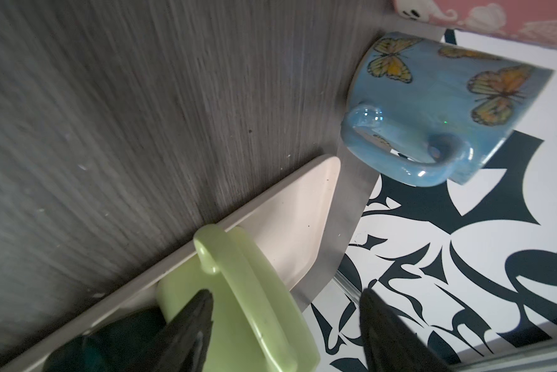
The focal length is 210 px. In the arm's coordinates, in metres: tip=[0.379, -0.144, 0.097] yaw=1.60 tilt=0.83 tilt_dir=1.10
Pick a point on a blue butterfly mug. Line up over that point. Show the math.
Blue butterfly mug: pixel (447, 108)
Going straight down, the gripper lands at: (190, 193)
Gap right in the picture ≈ 0.154 m
Gap up in the picture ≈ 0.030 m
Picture right, in the arm's axes = (cos(yaw), sin(yaw)) = (cos(1.60), sin(1.60)) = (-0.029, 1.000)
Picture up, in the arm's axes = (-sin(yaw), cos(yaw)) = (-1.000, -0.029)
Move = gap right · picture right + gap up · picture up = 0.154 · (-0.029, 1.000) + 0.030 · (-1.000, -0.029) = (-0.034, 0.153) m
New position = tip + move = (0.379, -0.144) + (-0.034, 0.153) = (0.345, 0.009) m
Distance to move = √((-0.034)² + 0.153²) = 0.157 m
Lined up before moving (within 0.02 m)? 0.157 ≥ 0.02, so no
